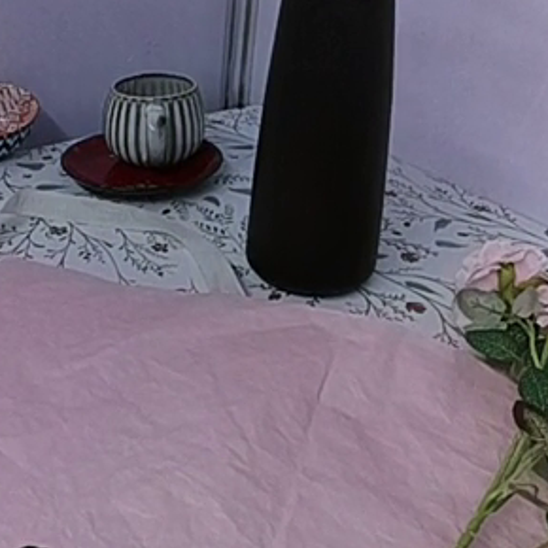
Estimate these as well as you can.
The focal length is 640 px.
- Sliding the mug straight sideways in the image until it meets the black vase, which direction would it travel: left or right?
A: left
B: right
- B
- If the black vase were exchanged with the mug, would the black vase have to travel leftward in the camera's view?
A: no
B: yes
- B
